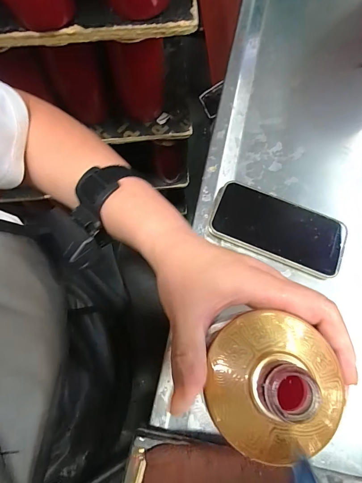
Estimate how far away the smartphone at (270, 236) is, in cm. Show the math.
Opposite edges: (214, 207), (342, 255)
Real size parallel to the image plane ≈ 16.6 cm
Apparent size = √((342 − 214)² + (255 − 207)²) = 137 px
Focal length ≈ 310 px
Depth = focal length × real size / apparent size = 310 × 16.6 / 137 = 37.6 cm
